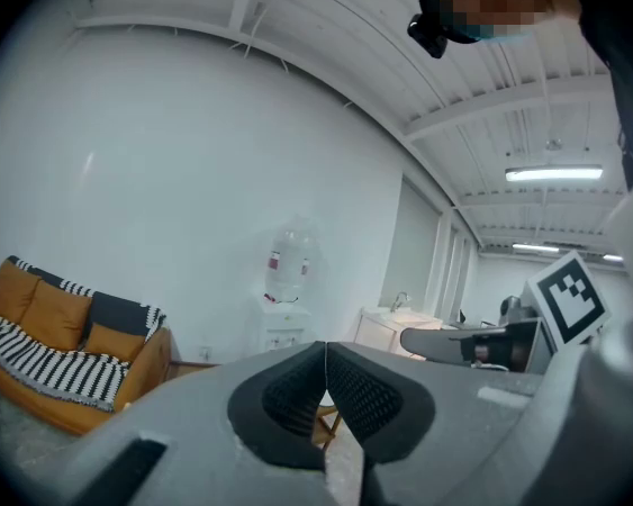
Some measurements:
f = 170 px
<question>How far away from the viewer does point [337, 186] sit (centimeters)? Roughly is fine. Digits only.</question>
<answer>139</answer>
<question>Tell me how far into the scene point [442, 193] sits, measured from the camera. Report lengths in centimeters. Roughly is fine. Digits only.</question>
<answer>246</answer>
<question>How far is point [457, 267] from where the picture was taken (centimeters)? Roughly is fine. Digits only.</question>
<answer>320</answer>
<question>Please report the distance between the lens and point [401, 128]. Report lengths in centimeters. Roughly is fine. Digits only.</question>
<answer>154</answer>
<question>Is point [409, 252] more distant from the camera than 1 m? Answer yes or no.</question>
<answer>Yes.</answer>
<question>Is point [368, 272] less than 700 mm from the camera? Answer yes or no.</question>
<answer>No.</answer>
